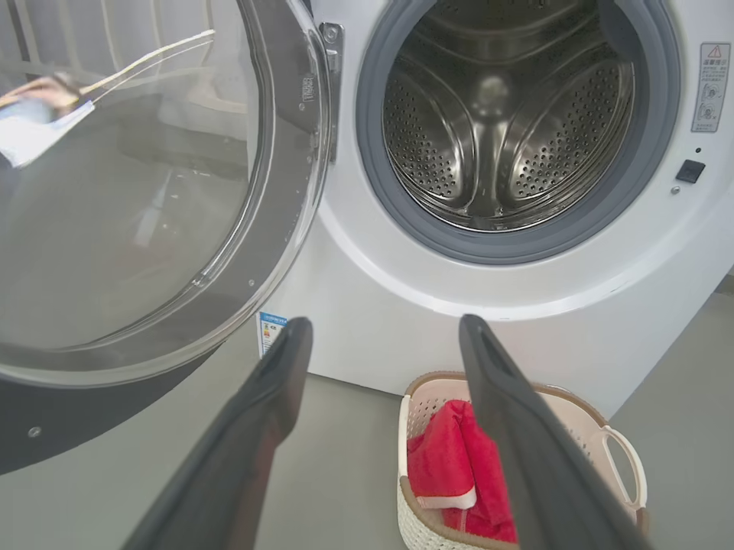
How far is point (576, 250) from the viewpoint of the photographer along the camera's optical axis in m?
0.454

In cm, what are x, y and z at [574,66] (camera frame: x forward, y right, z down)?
(55.8, 32.9, -33.1)

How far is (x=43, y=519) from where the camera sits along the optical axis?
441 mm

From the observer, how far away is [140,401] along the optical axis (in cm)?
31.8

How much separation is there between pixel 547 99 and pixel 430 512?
0.650 meters

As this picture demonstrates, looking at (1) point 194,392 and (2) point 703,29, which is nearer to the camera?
(2) point 703,29

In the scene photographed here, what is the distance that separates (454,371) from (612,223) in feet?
0.934

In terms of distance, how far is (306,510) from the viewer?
48.9cm

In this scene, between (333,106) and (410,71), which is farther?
(410,71)

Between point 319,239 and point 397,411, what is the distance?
0.321 m

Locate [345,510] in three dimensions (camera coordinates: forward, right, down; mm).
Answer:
(494, -27, 310)

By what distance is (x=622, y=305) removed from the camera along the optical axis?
0.454 meters

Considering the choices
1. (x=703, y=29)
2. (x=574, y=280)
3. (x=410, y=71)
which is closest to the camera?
(x=703, y=29)

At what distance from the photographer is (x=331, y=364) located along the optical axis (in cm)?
63.9

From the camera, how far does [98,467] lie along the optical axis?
0.500 m

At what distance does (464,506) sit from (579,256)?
32.9cm

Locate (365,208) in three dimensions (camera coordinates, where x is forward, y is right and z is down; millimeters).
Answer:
(489, -1, -87)

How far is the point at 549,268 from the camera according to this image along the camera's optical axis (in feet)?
1.552

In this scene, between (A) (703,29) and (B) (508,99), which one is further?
(B) (508,99)

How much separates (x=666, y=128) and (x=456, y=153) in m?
0.406

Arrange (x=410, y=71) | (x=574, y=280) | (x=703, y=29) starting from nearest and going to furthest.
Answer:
(x=703, y=29) → (x=574, y=280) → (x=410, y=71)

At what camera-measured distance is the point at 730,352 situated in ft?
2.920

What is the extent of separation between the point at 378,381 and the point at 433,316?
0.565 feet
